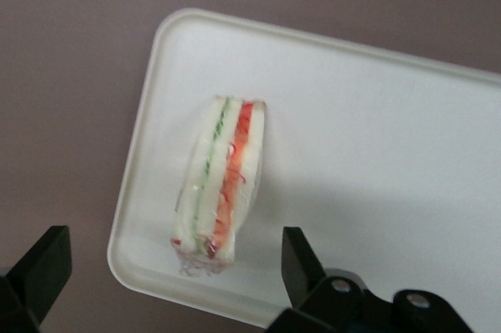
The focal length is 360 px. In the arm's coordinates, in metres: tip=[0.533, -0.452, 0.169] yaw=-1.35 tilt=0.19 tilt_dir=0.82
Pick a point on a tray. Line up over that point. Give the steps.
Tray: at (382, 147)
Going straight down, the gripper lands at: (202, 188)
Gap right in the image ~ 0.149 m
Gap up in the image ~ 0.021 m
Image right, in the arm's axes = (cos(yaw), sin(yaw)) = (cos(-1.35), sin(-1.35)) = (0.219, -0.976)
Image up, in the arm's axes = (-sin(yaw), cos(yaw)) = (0.976, 0.219)
Move = gap right * image right + gap up * image up = 0.149 * (0.219, -0.976) + 0.021 * (0.976, 0.219) = (0.053, -0.141) m
Goal = tip + move = (0.533, -0.452) + (0.053, -0.141) = (0.586, -0.593) m
Length of the move = sqrt(0.053**2 + (-0.141)**2) = 0.151 m
Lined up already (within 0.02 m)? 0.151 >= 0.02, so no
